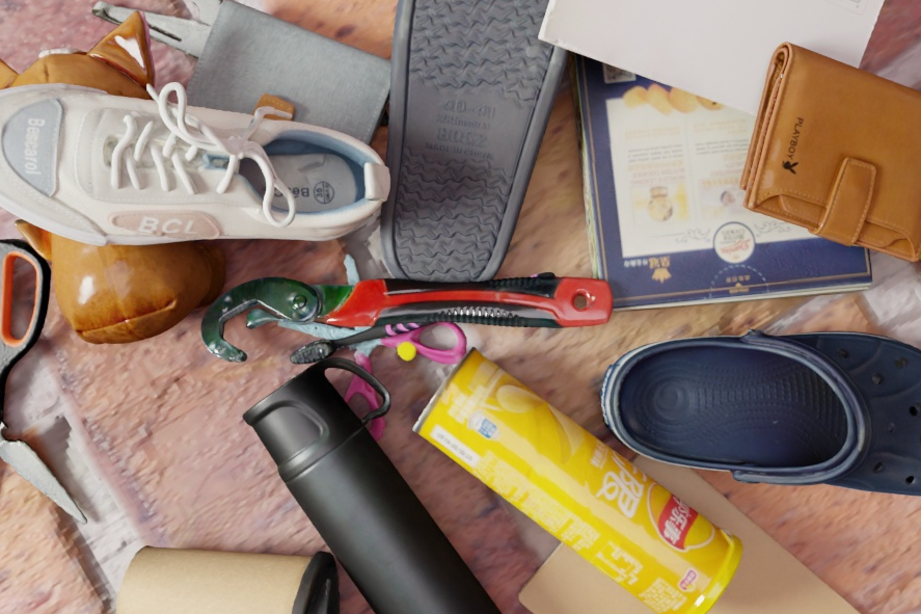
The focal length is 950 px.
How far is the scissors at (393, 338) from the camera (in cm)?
66.0
